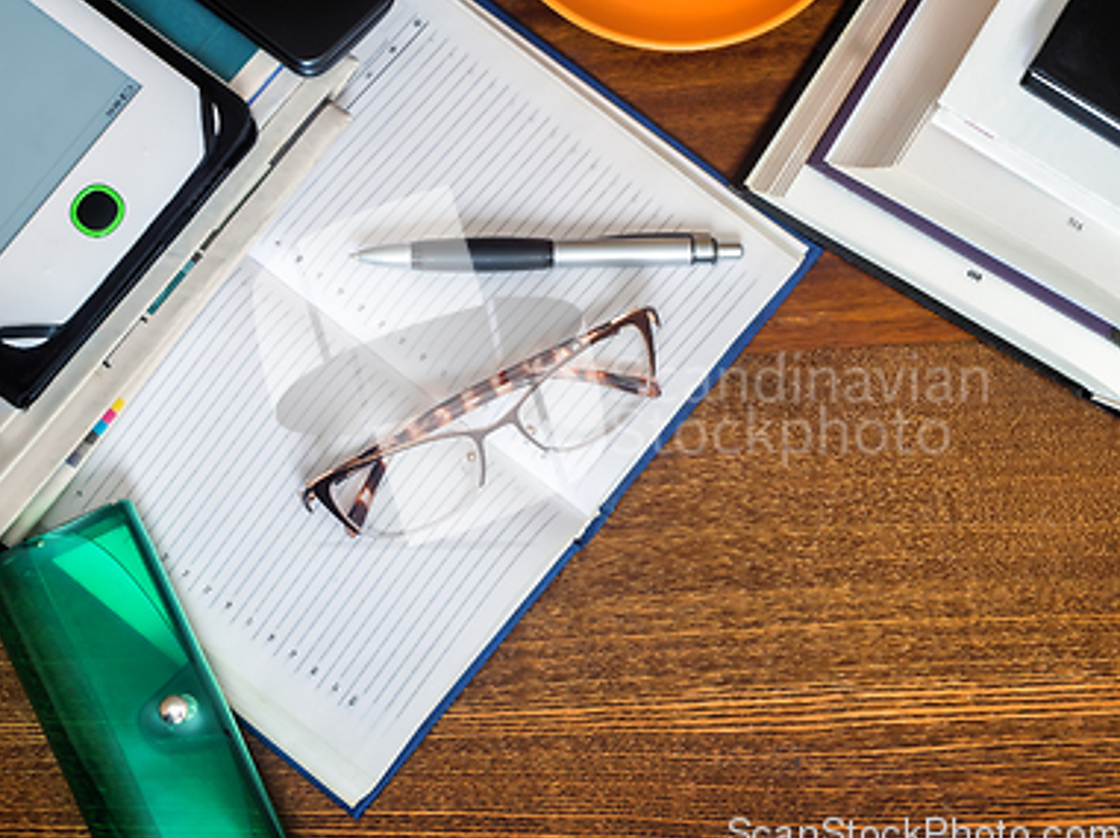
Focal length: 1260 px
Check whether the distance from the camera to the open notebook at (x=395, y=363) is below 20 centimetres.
No.
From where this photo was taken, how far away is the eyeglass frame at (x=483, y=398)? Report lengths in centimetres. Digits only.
45.3
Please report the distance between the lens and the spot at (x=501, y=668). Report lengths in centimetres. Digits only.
46.0
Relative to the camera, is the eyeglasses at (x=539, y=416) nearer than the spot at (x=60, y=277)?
No.
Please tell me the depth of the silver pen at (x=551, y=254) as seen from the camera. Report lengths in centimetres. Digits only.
44.8
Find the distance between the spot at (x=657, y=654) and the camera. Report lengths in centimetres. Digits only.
46.1
